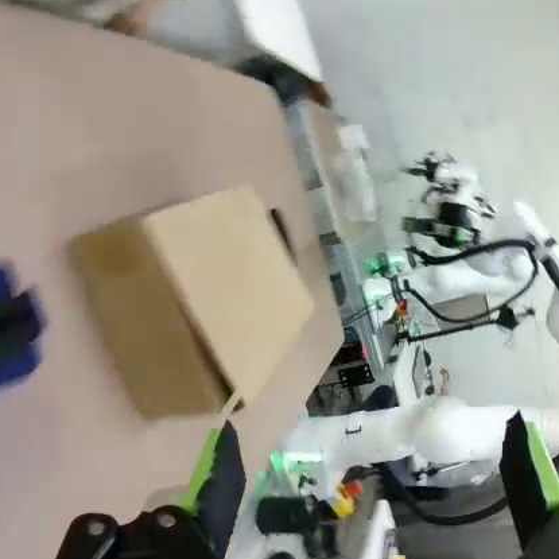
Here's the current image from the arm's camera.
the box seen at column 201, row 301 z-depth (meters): 0.406
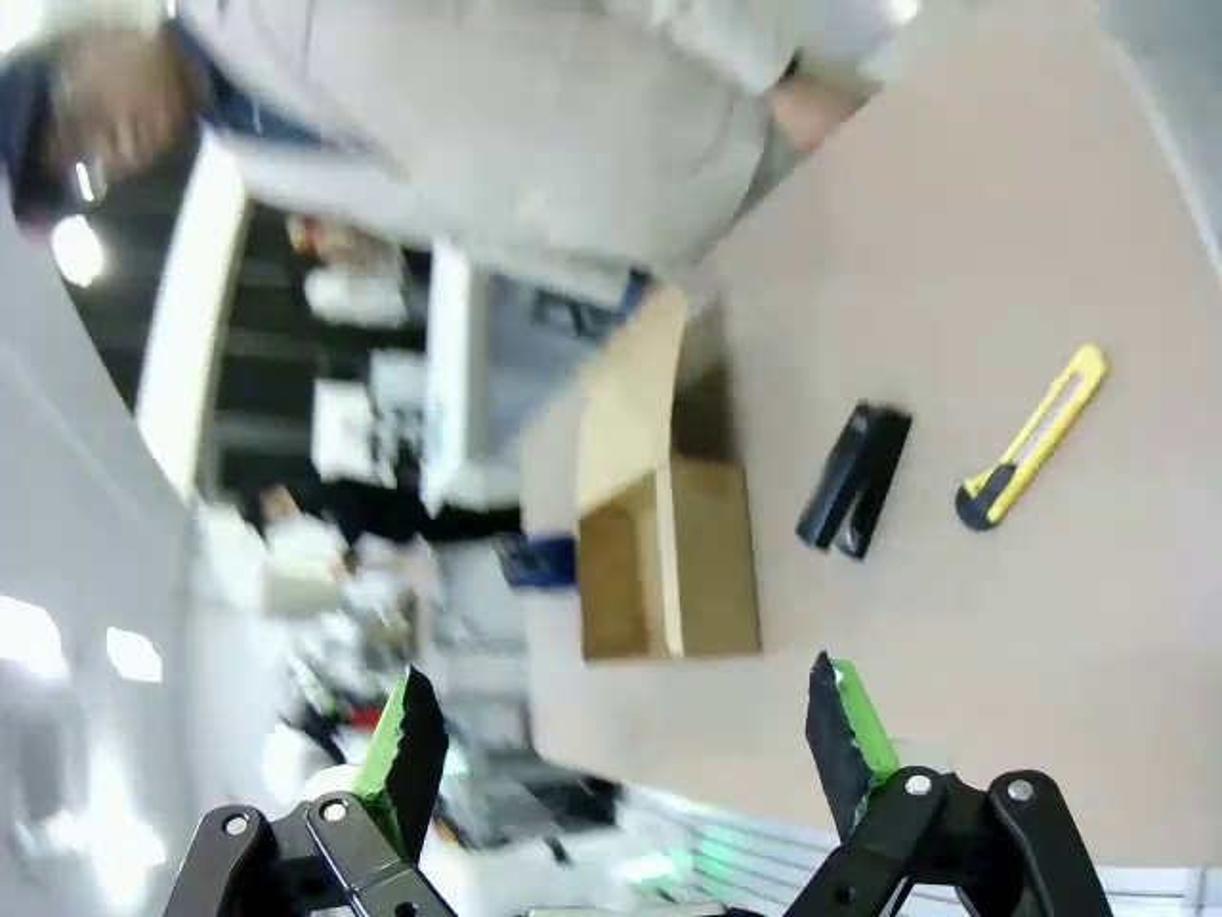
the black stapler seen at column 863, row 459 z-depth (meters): 0.484
